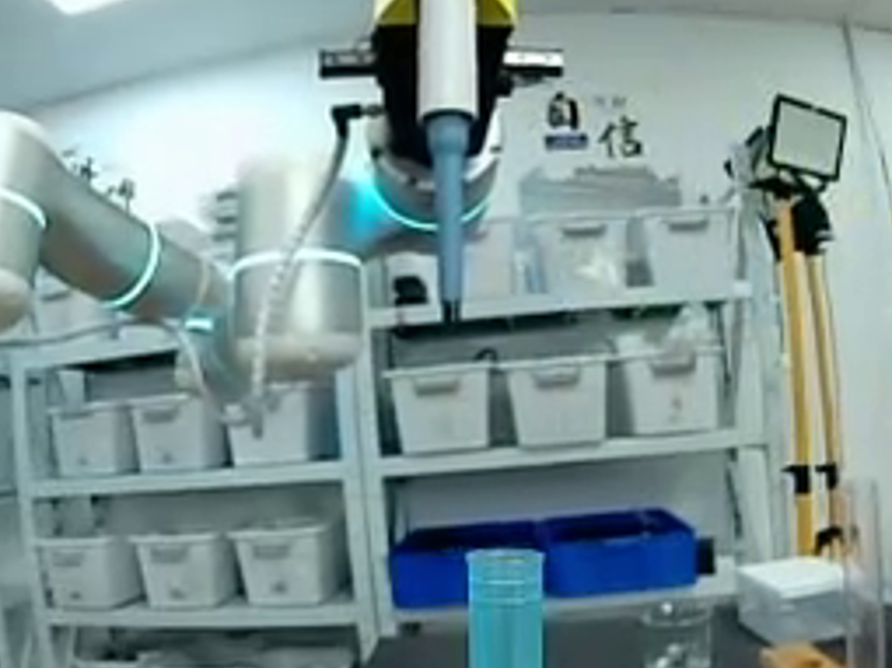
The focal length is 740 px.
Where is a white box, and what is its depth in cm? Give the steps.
Pixel: (439, 396)
Edges: (396, 412), (487, 404)
Apparent span = √((487 - 396)² + (412 - 404)²) = 91 px
Real span ≈ 24.8 cm
Depth = focal length × real span / apparent span = 740 × 24.8 / 91 = 201.7 cm
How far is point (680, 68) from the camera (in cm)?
259.2
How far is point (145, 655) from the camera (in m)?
2.128
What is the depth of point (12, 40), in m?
2.080
